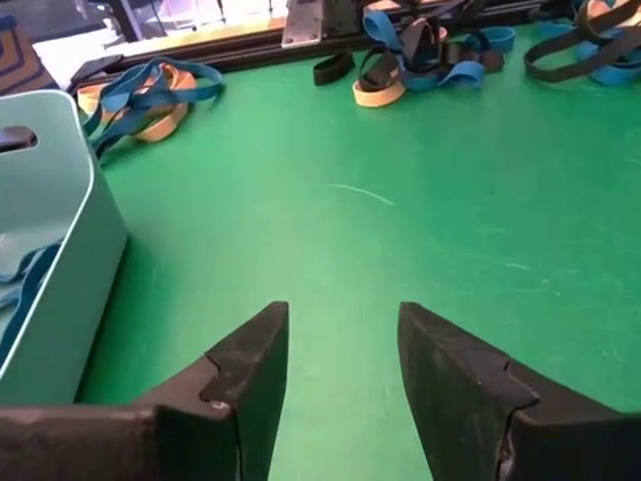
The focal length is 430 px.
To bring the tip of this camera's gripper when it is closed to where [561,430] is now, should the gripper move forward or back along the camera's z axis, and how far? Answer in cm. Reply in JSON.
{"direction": "back", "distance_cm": 6.0}

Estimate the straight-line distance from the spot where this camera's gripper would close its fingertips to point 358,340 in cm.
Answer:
16.1

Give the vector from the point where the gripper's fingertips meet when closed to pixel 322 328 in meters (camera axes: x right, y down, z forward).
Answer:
(-0.006, 0.035, 0.164)

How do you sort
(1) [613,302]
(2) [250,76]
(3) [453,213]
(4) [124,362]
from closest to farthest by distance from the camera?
(1) [613,302], (4) [124,362], (3) [453,213], (2) [250,76]

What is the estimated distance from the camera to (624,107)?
377mm

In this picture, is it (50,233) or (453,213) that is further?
(50,233)

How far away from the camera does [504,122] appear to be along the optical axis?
39.0 cm

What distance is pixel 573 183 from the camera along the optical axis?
32.6cm

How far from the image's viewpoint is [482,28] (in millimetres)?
514

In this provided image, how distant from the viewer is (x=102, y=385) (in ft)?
0.88

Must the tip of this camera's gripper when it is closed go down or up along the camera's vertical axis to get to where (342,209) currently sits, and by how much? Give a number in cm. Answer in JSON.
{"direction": "up", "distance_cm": 4.5}

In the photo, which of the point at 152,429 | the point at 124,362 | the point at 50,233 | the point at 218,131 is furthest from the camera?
the point at 218,131

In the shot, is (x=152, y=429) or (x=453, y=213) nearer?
(x=152, y=429)

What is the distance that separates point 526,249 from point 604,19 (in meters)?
0.27

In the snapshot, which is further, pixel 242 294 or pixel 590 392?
pixel 242 294

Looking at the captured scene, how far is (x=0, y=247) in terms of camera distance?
368 mm

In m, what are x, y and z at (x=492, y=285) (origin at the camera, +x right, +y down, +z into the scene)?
(0.108, 0.028, 0.276)

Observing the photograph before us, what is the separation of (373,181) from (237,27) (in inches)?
15.80

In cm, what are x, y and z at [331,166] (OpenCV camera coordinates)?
(1.0, -6.6, 38.6)

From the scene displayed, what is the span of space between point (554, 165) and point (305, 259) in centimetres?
20.9

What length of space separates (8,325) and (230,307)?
0.509 ft

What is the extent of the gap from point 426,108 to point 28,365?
1.244ft

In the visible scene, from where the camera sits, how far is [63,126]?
315 millimetres

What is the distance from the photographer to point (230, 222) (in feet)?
1.17

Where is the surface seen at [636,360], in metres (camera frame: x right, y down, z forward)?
(0.167, 0.063, 0.231)

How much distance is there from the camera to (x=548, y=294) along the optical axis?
0.27 meters
